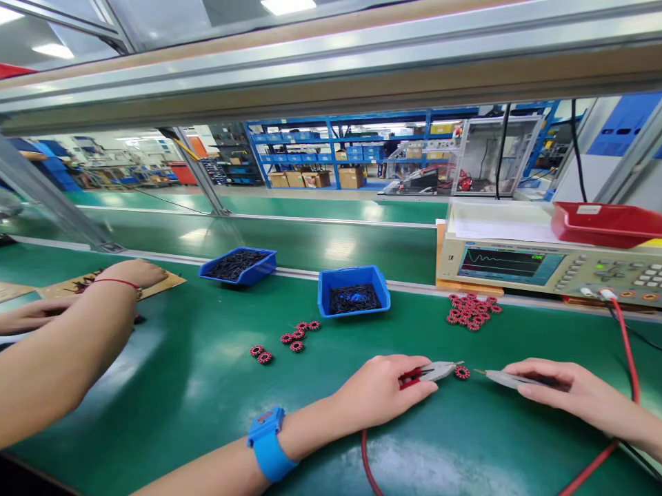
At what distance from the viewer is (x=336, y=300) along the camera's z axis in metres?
0.430

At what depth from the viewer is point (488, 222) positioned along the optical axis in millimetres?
407

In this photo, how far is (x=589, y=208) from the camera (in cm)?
31.2

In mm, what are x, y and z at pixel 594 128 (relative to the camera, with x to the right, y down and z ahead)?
(1117, -682, 734)

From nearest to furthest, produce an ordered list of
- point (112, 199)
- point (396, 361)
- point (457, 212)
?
1. point (396, 361)
2. point (457, 212)
3. point (112, 199)

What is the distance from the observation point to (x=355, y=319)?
0.387 metres

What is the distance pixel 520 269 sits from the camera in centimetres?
33.4

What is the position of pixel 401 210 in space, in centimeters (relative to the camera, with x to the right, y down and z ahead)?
(43.3, -30.3, 127.1)

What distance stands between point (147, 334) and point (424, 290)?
532 mm

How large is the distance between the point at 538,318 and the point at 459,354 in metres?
0.177

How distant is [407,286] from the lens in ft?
1.488

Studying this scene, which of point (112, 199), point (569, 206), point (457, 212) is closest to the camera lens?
point (569, 206)

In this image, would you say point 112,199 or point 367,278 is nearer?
point 367,278

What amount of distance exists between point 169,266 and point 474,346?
0.791 meters

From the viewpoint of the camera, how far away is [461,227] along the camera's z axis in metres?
0.390

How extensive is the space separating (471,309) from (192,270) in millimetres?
704

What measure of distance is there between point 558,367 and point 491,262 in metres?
0.219

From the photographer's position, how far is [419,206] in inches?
45.73

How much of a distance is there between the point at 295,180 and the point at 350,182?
4.937 ft

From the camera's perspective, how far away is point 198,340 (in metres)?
0.421

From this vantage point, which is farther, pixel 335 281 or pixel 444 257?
pixel 335 281

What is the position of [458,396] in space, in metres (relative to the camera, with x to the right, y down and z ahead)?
(0.160, 0.249, 0.239)
